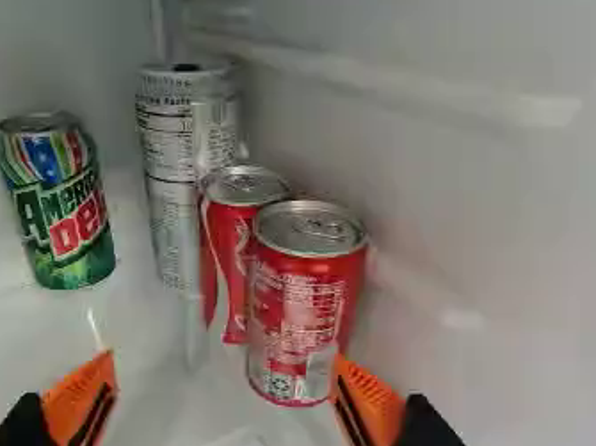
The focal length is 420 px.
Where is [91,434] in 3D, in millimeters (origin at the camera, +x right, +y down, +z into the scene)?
(-76, 78, 137)

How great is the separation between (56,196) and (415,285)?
226 mm

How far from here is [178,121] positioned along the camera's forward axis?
250mm

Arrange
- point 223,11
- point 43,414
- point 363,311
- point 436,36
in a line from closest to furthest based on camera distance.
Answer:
point 43,414, point 436,36, point 363,311, point 223,11

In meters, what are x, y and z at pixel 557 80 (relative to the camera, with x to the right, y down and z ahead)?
(0.079, -0.042, 0.155)

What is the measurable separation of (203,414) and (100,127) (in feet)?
0.953

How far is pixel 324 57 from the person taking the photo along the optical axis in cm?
22.8

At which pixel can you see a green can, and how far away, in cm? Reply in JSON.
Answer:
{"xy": [56, 205], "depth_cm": 26.7}

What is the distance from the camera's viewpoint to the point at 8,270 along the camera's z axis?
0.994ft

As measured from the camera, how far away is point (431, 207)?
0.198m

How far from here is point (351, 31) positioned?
0.213m

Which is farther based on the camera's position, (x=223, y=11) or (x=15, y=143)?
(x=223, y=11)

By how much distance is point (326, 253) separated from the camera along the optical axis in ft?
0.626

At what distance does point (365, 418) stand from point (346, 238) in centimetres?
8.3

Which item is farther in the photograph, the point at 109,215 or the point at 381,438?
the point at 109,215

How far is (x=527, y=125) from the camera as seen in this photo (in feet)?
0.537

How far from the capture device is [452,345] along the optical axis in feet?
0.665

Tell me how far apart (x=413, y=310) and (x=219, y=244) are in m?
0.107
